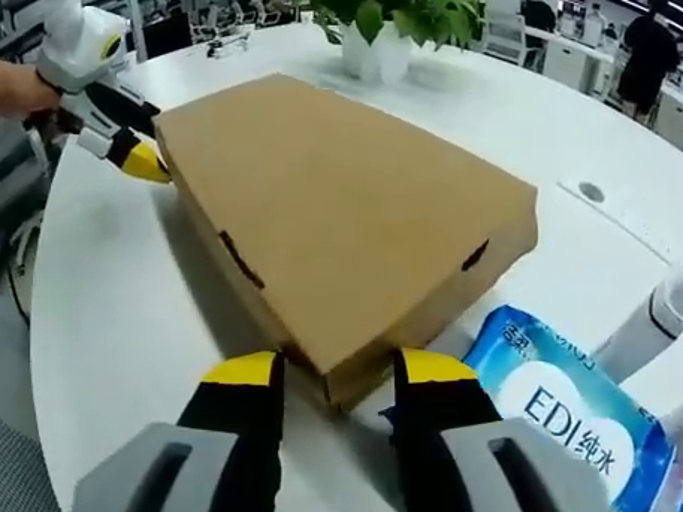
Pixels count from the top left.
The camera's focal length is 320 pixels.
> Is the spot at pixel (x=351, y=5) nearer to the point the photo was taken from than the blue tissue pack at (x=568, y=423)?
no
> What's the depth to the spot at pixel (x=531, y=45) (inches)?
81.8 in or so.
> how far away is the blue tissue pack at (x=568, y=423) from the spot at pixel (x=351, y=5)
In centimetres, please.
My estimate is 58.9 cm.
